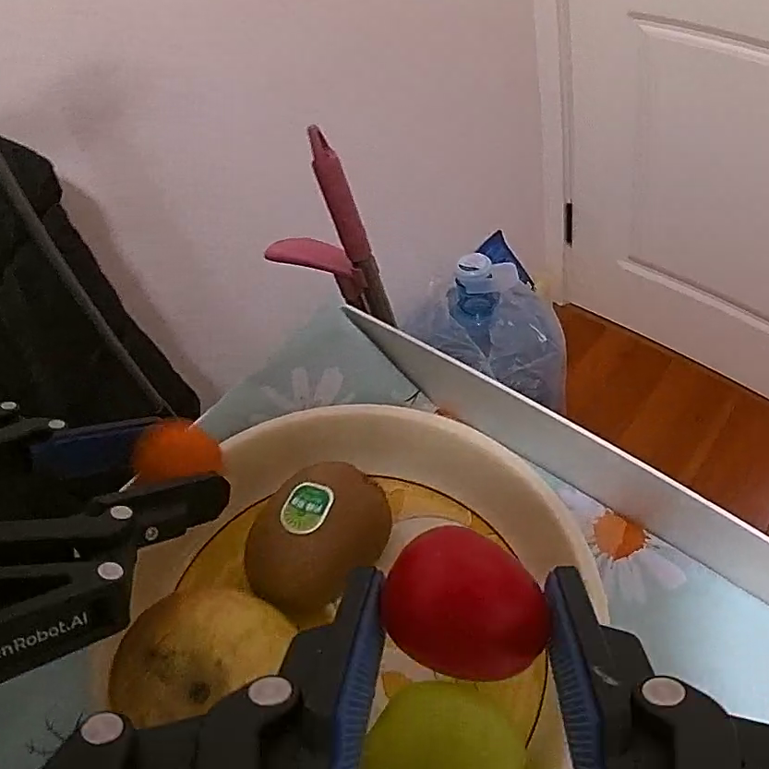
### Would you mind estimating how wide the larger red fruit at (x=461, y=605) is?
A: 7 cm
B: 4 cm
B: 4 cm

### ok so the green sticker and the larger red fruit at (x=461, y=605), which one is further away from the camera in this shot
A: the green sticker
B: the larger red fruit
A: the green sticker

